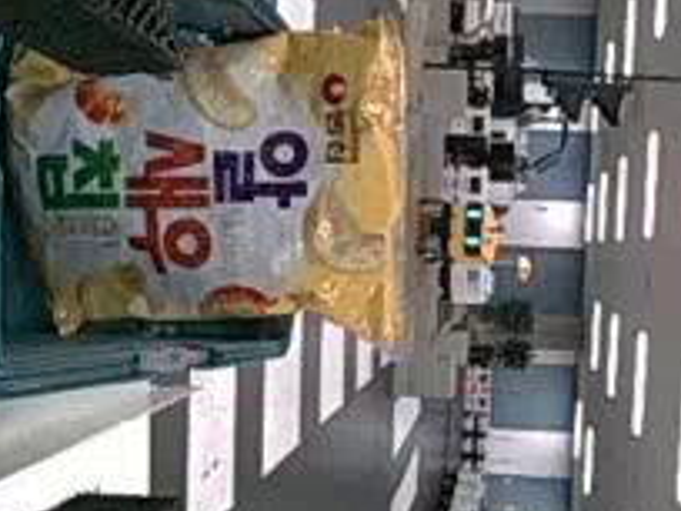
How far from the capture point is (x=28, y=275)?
47.5 cm

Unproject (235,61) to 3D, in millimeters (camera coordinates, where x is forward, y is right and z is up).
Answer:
(424, -57, 108)

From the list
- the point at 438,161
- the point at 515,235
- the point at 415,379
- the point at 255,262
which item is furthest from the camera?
the point at 515,235

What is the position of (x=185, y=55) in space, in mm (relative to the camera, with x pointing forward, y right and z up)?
(430, -85, 112)

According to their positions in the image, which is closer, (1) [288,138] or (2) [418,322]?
(1) [288,138]

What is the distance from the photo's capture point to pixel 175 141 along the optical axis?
1.375ft

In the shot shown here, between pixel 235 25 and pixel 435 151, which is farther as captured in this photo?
pixel 435 151

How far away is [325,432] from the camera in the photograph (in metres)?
4.285

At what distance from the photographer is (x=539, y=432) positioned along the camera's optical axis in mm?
12954

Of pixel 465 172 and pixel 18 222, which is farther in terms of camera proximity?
pixel 465 172

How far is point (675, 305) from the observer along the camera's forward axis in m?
6.642

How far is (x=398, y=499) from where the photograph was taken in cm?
720.2

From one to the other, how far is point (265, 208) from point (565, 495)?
539.89 inches

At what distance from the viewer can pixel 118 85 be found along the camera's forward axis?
1.409 feet

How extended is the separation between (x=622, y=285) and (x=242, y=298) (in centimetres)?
990.2

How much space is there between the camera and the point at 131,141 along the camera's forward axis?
16.67 inches

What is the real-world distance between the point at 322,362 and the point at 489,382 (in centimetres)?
977.4

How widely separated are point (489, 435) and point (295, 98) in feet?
44.774

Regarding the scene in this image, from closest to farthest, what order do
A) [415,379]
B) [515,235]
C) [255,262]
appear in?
1. [255,262]
2. [415,379]
3. [515,235]

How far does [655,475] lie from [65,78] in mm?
7642

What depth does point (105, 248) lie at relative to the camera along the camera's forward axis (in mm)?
433

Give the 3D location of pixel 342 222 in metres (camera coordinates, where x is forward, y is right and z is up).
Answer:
(0.410, 0.002, 0.018)

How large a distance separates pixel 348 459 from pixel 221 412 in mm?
2332
